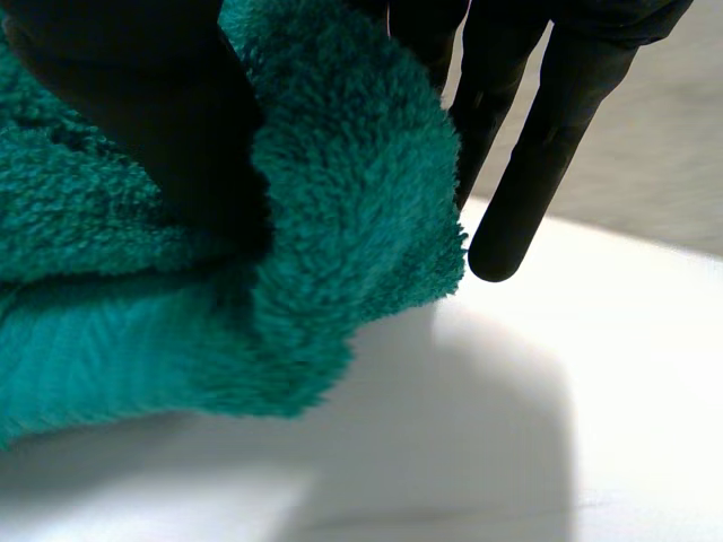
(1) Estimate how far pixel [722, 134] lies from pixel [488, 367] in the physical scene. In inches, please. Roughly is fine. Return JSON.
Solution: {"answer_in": 14}
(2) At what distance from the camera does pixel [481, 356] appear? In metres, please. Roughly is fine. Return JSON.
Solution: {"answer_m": 0.37}
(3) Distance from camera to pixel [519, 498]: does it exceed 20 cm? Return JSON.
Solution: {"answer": true}
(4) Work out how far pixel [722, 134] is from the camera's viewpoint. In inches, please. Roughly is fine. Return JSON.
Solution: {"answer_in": 18}
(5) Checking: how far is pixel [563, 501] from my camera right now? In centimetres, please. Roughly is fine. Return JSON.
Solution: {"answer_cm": 29}
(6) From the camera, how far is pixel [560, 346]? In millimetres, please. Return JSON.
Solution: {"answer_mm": 375}
